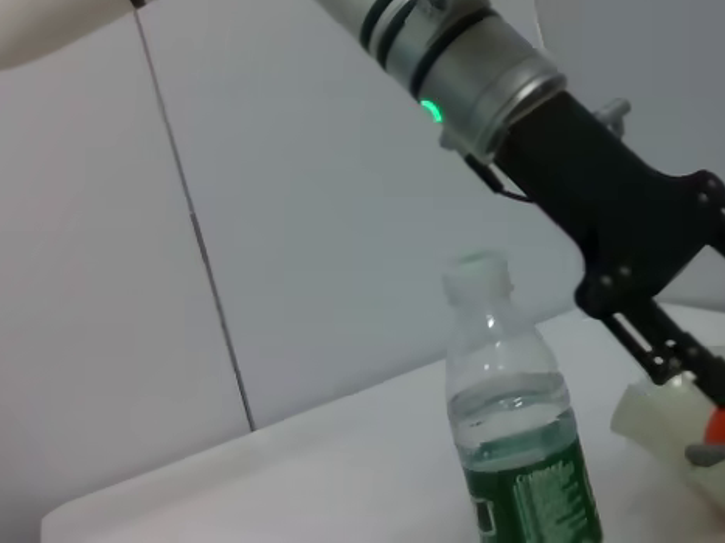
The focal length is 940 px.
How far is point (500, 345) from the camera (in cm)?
44.8
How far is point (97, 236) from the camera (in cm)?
81.4
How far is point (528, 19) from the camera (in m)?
1.01
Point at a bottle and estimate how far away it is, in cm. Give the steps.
Position in the image: (511, 419)
Opposite edges: (451, 420), (567, 391)
Apparent span = √((567 − 451)² + (420 − 391)²) = 120 px
True span ≈ 5.7 cm
Distance from the camera = focal length × true span ÷ apparent span = 940 × 5.7 ÷ 120 = 44.6 cm
